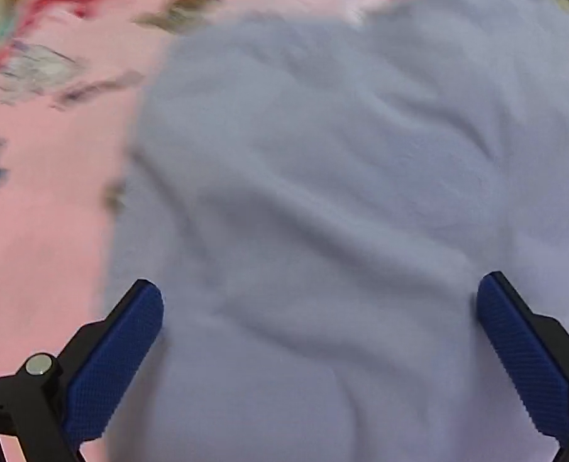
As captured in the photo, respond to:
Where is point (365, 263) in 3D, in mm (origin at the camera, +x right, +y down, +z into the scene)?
(25, 10, 121)

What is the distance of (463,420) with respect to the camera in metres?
0.097

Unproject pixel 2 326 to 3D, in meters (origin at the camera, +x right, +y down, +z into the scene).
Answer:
(-0.249, 0.093, 0.271)

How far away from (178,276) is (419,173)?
92 mm

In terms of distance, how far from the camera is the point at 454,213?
12.4 centimetres

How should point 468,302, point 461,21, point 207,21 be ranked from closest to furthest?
1. point 468,302
2. point 461,21
3. point 207,21

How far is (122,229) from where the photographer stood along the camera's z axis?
0.492 ft

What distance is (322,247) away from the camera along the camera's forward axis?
0.412ft

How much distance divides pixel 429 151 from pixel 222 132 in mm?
82

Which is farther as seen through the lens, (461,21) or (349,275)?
(461,21)

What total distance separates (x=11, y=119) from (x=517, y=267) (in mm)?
673

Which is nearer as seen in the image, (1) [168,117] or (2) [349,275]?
(2) [349,275]

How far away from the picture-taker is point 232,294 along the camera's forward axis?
0.127m

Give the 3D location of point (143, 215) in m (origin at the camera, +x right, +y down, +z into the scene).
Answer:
(-0.056, -0.005, 0.150)

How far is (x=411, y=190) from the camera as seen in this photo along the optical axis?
0.130 meters

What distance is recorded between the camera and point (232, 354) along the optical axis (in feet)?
0.390

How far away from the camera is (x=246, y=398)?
0.111 metres

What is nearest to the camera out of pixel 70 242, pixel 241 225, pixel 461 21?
pixel 241 225

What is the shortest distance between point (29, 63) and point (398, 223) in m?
0.862

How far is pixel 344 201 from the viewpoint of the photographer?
0.432 ft

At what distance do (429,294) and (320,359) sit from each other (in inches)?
1.52

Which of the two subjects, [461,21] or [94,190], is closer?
[461,21]

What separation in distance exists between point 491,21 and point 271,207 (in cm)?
14.3
